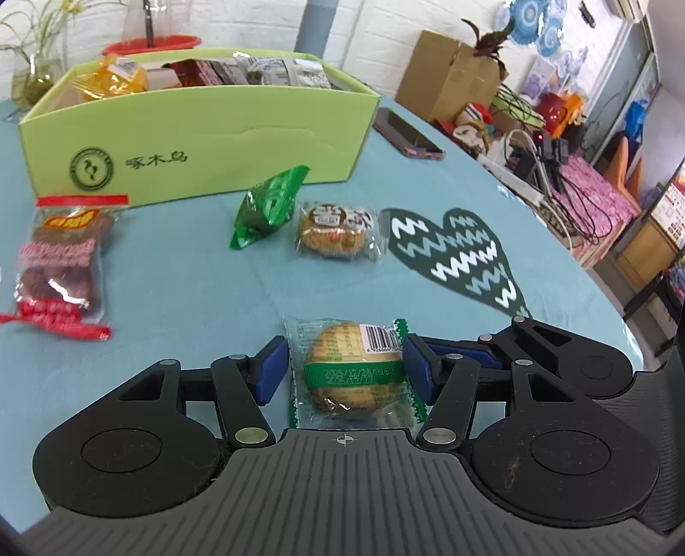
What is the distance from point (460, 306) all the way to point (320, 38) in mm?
537

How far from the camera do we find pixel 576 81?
3.914 ft

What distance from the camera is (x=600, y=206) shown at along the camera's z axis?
3.351ft

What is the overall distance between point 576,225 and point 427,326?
0.769 m

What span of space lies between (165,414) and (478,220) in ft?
1.126

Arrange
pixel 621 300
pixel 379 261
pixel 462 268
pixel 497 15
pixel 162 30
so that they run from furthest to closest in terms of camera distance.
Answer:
pixel 621 300 → pixel 497 15 → pixel 162 30 → pixel 462 268 → pixel 379 261

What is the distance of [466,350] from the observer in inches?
6.03

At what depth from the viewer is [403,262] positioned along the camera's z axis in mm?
249

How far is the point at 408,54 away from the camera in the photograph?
757 millimetres

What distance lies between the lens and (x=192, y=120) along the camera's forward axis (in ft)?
0.589

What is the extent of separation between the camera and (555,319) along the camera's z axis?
0.262 meters

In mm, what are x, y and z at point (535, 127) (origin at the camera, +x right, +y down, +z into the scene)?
(664, -505, 922)

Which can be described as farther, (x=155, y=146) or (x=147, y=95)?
(x=155, y=146)

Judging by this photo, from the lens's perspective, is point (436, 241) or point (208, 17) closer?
point (436, 241)

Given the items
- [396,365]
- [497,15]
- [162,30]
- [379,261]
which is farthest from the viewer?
[497,15]

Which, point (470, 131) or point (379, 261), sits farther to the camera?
point (470, 131)

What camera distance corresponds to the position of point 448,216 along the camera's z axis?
1.045ft

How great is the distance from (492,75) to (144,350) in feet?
3.263

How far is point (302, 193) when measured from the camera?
0.271m

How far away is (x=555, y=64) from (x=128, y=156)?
1.660 metres

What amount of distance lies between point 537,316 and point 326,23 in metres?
0.577

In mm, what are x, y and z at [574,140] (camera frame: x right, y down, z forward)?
(1299, -742, 1400)

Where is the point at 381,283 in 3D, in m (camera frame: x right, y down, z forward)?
(0.023, 0.011, 0.226)
